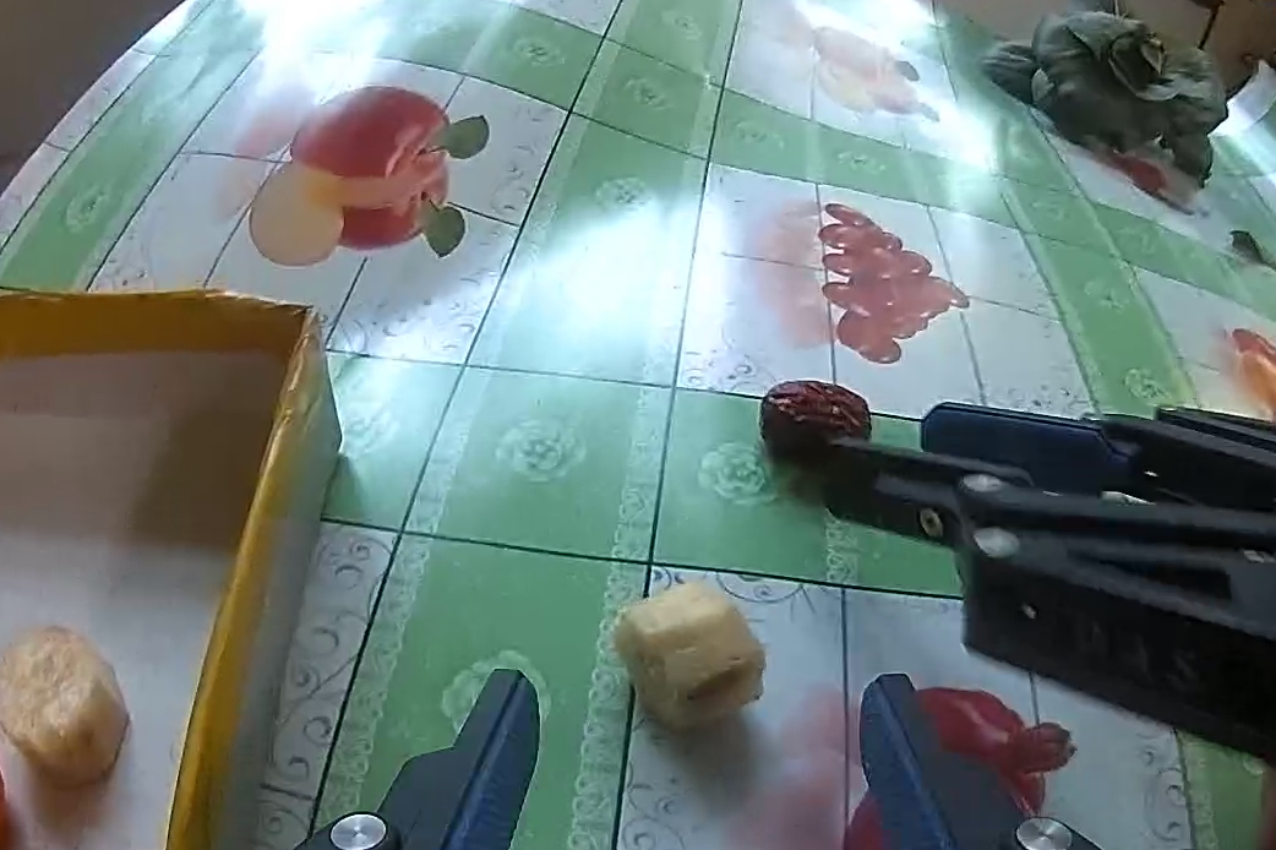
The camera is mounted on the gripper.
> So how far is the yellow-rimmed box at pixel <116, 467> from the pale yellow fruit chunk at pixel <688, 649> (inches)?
roughly 6.3 inches
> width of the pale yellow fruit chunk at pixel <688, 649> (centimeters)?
roughly 2.5 centimeters
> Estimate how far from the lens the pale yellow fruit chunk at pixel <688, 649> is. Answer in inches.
roughly 5.4 inches
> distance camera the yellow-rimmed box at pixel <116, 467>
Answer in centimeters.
roughly 15.9 centimeters
